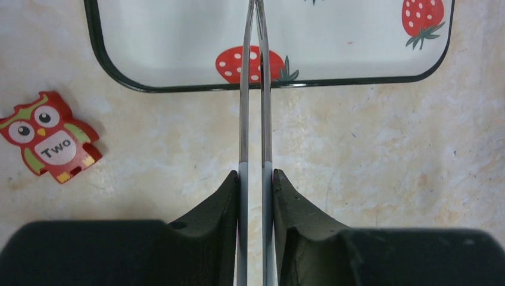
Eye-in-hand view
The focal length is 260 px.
Operator: In a 180-degree rotated copy of this photo, is the gripper to the right of the small red owl block at column 53, row 137?
Robot: no
Operator: Imagine wiping the image blank with a sideways stroke beginning at the right border. Does the tray at column 167, row 42 vanish ahead of the centre point?
Robot: no
Operator: Is the left half of the image free of the small red owl block at column 53, row 137?
Robot: no
